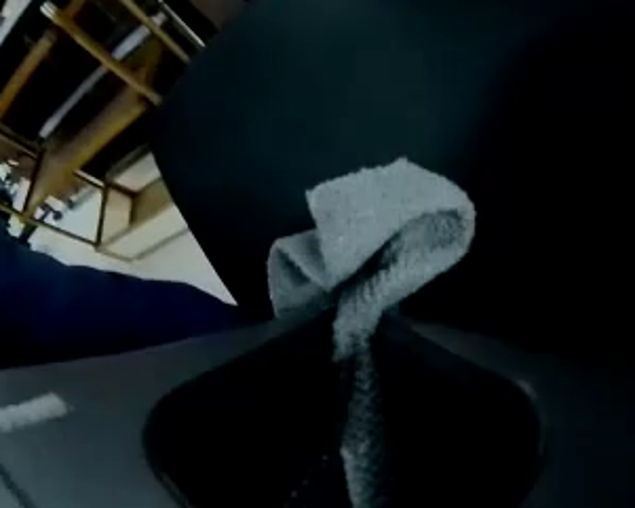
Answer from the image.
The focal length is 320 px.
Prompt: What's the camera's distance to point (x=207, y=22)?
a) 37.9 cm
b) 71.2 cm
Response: b

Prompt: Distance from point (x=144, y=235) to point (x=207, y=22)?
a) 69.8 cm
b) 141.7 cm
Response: a

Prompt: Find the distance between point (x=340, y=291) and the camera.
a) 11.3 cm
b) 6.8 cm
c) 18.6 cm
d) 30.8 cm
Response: a

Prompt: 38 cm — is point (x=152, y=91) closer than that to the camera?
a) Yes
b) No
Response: b

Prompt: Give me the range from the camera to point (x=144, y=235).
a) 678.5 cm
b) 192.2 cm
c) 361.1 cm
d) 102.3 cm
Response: d

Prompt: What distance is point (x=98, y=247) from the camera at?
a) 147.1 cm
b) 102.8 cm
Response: b

